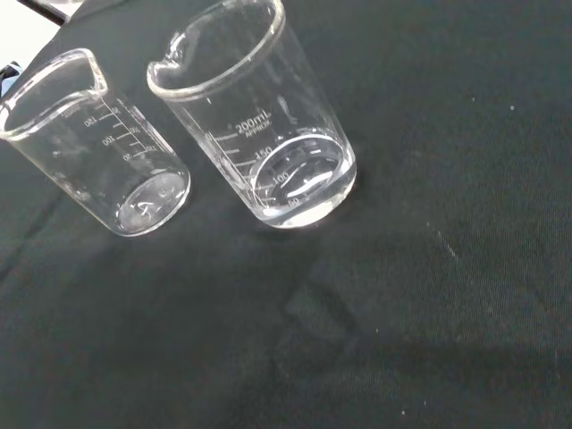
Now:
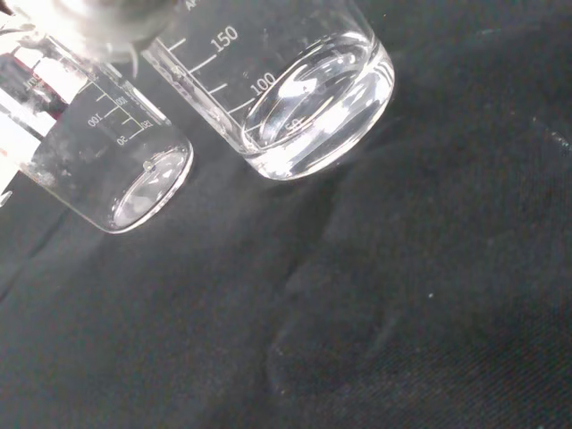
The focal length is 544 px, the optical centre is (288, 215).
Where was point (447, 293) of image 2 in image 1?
[385, 330]
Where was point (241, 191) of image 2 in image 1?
[240, 227]
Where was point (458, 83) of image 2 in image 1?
[397, 190]
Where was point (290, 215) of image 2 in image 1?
[283, 257]
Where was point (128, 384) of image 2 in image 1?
[167, 359]
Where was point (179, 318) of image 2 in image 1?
[202, 317]
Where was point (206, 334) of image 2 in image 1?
[226, 332]
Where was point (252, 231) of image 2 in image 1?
[254, 262]
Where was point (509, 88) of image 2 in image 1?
[427, 205]
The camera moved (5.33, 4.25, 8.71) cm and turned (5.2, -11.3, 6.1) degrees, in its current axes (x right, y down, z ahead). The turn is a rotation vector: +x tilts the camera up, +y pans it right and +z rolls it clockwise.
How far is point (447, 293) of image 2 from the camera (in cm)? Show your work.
Match in image 1: (385, 330)
Lens distortion: small
With the camera's turn undone = (385, 330) rotated by (-5.2, 11.3, -6.1) degrees = (521, 373)
Shift in y = 373 - 293 = 80 px
Pixels from centre = 373 - 215 = 158 px
Depth = (focal length × move down - pixels from centre × move ahead) / shift = (544 × 4.25 - 158 × 8.71) / 80 = (2312 - 1376.18) / 80 = 935.82 / 80 = 11.7 cm
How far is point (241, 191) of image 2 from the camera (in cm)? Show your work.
Match in image 1: (240, 227)
Lens distortion: small
With the camera's turn undone = (240, 227) rotated by (-5.2, 11.3, -6.1) degrees = (352, 276)
Shift in x = 352 - 241 = 111 px
Pixels from centre = 352 - 288 = 64 px
Depth = (focal length × move right - pixels from centre × move ahead) / shift = (544 × 5.33 - 64 × 8.71) / 111 = (2899.52 - 557.44) / 111 = 2342.08 / 111 = 21.1 cm
